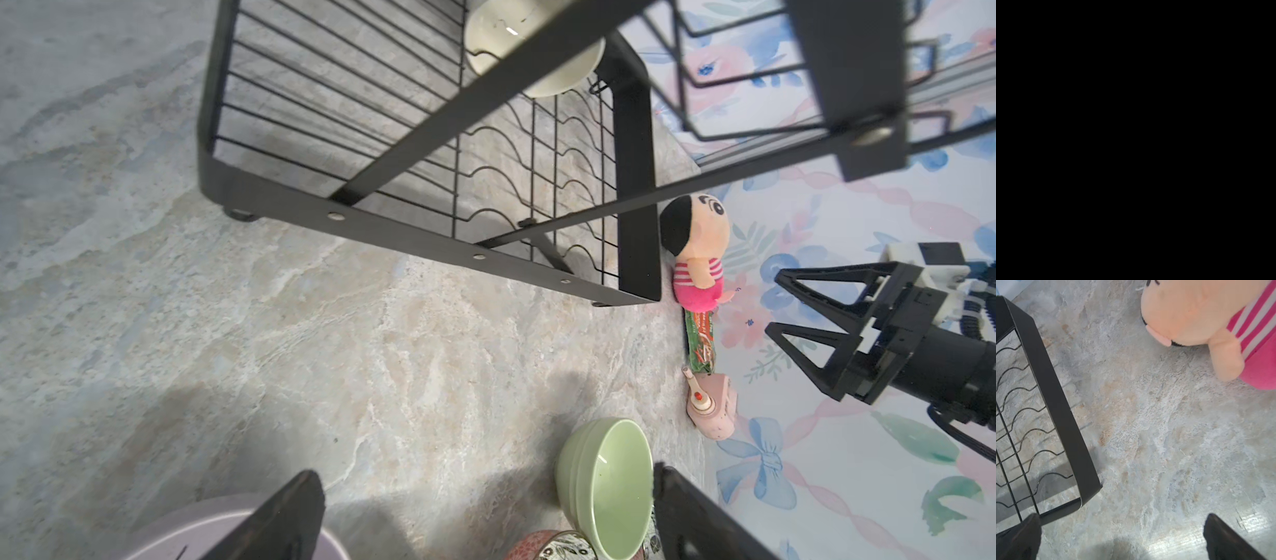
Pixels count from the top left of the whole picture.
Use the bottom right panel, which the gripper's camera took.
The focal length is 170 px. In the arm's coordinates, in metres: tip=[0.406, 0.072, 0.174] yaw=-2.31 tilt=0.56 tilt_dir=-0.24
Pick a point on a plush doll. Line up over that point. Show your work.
Plush doll: at (1236, 323)
Where the gripper would land: (1158, 465)
Offset right in the image ≈ 0.079 m
Offset up in the image ≈ 0.141 m
Image right, in the arm's axes = (cos(yaw), sin(yaw)) = (cos(-2.31), sin(-2.31)) = (-0.674, -0.739)
Image up, in the arm's axes = (-sin(yaw), cos(yaw)) = (0.739, -0.674)
Move = offset right × image right + offset up × image up = 0.079 × (-0.674, -0.739) + 0.141 × (0.739, -0.674) = (0.051, -0.153) m
Target = tip + move = (0.406, 0.072) + (0.051, -0.153) = (0.457, -0.081) m
Distance to move = √(0.051² + (-0.153)²) = 0.161 m
Lined up already (within 0.02 m)? 0.161 ≥ 0.02, so no
